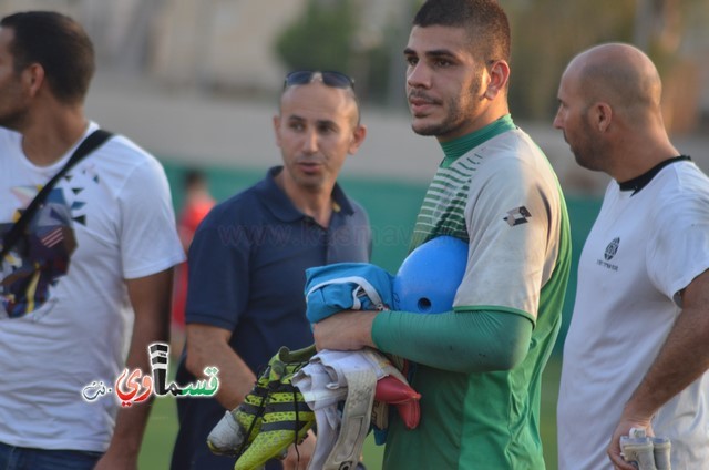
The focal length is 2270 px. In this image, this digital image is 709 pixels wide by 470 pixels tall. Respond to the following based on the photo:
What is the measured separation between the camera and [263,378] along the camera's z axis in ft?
24.4

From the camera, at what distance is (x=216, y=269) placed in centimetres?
945

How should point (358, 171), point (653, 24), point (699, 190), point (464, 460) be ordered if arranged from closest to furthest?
point (464, 460)
point (699, 190)
point (358, 171)
point (653, 24)

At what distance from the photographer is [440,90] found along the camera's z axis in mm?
7242

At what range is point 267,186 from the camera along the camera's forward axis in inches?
398

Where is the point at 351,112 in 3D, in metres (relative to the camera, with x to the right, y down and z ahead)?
(-0.01, -0.57, 10.64)

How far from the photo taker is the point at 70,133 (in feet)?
31.4

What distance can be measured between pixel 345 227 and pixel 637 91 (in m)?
1.76

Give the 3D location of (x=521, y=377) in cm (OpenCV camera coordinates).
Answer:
(53, 45, 718)

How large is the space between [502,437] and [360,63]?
5079 cm

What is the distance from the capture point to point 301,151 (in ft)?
33.4

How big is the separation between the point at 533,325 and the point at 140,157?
3.11 m

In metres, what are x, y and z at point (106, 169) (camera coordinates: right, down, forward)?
(-1.02, -0.27, 9.37)

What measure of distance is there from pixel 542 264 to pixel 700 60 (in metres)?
61.3

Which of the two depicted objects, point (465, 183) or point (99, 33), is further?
point (99, 33)

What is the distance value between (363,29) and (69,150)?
1993 inches

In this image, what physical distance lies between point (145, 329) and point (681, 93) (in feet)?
176

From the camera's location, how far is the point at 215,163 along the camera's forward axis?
49.8m

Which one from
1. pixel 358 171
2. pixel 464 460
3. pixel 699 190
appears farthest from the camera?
pixel 358 171

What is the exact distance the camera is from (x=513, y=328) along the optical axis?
6590 millimetres

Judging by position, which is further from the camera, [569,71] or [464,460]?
[569,71]

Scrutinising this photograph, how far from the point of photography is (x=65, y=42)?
9.57m
